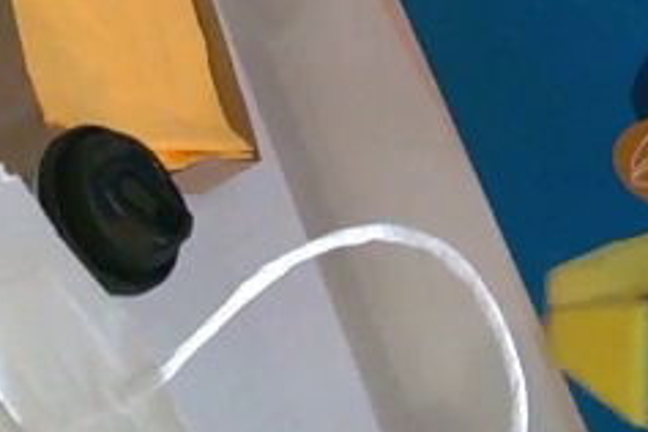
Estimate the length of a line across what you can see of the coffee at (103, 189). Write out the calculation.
Actual span ≈ 8.6 cm
Edge pixels: (61, 134), (168, 273)
Span in pixels = √((168 - 61)² + (273 - 134)²) = 175 px
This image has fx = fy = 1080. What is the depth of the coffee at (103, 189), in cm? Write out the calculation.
Depth = focal length × actual span / span in pixels = 1080 × 8.6 / 175 = 53.1 cm
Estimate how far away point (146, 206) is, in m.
0.533
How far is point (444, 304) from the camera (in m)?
0.872
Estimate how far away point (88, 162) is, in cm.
52.1
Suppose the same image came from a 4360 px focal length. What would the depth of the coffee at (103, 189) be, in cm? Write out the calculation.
Depth = focal length × actual span / span in pixels = 4360 × 8.6 / 175 = 214.3 cm
